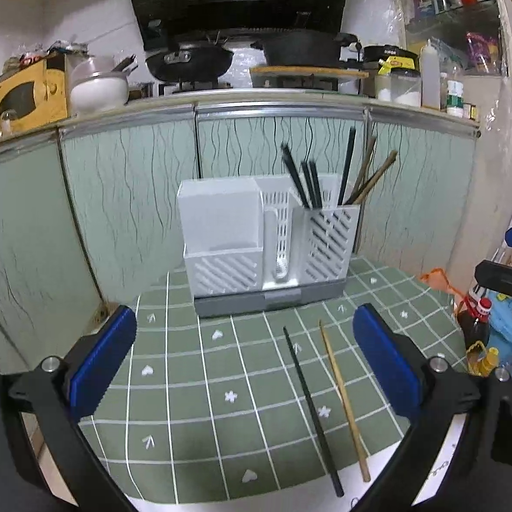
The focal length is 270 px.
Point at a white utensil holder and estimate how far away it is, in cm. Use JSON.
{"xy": [249, 233], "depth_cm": 35.0}
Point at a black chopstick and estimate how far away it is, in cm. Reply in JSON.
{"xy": [326, 454], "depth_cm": 19.3}
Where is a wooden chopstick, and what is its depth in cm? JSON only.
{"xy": [360, 450], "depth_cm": 18.6}
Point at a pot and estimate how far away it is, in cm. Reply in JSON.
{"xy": [297, 47], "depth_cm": 71.2}
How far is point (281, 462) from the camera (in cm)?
19.1
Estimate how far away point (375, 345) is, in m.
0.09
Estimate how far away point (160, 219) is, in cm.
76.6
